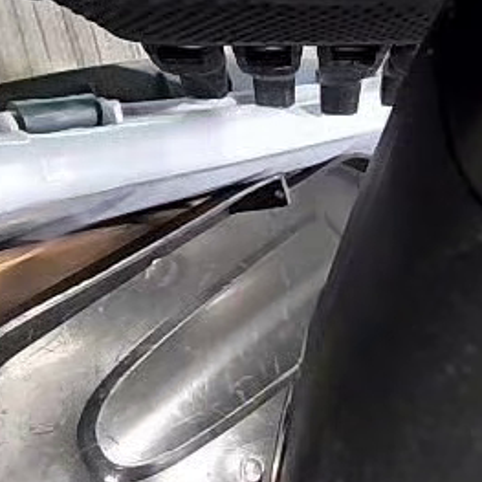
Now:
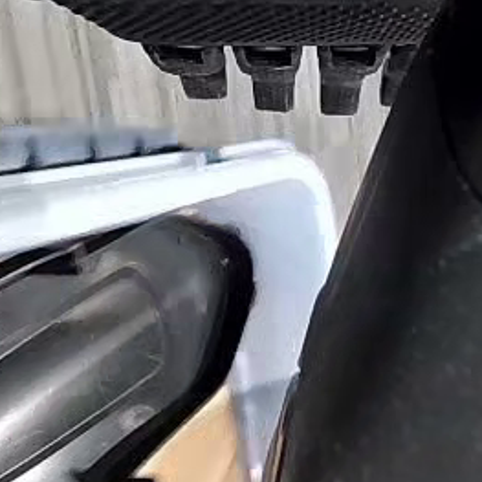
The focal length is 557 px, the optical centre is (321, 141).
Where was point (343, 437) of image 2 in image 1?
on the gripper
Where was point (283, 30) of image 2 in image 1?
on the gripper
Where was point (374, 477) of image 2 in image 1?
moved
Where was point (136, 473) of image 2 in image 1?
hidden
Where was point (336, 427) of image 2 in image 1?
on the gripper
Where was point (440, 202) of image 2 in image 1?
on the gripper
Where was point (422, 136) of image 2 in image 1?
on the gripper
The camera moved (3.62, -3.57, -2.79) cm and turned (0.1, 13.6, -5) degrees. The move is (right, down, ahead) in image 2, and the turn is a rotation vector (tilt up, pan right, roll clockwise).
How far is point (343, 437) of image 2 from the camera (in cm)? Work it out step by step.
In image 1: it moves with the camera, so can't triangulate
Depth ≈ 8.8 cm
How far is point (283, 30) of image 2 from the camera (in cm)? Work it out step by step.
In image 1: it moves with the camera, so can't triangulate
Depth ≈ 9.2 cm
